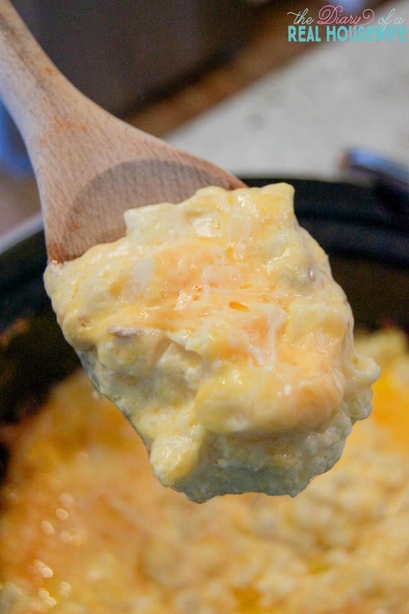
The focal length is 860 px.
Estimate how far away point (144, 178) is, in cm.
23.5
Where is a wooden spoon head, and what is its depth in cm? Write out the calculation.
Pixel: (121, 197)
Opposite edges: (47, 237), (209, 163)
Apparent size = √((209 - 47)² + (237 - 163)²) = 178 px
Physical size ≈ 4.8 cm
Depth = focal length · physical size / apparent size = 860 · 4.8 / 178 = 23.2 cm
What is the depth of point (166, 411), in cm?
19.9
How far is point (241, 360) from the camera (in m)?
0.19
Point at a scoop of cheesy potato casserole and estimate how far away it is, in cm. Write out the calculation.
Pixel: (220, 340)
Opposite edges: (126, 213), (325, 468)
Apparent size = √((325 - 126)² + (468 - 213)²) = 323 px
Physical size ≈ 7.5 cm
Depth = focal length · physical size / apparent size = 860 · 7.5 / 323 = 20.0 cm
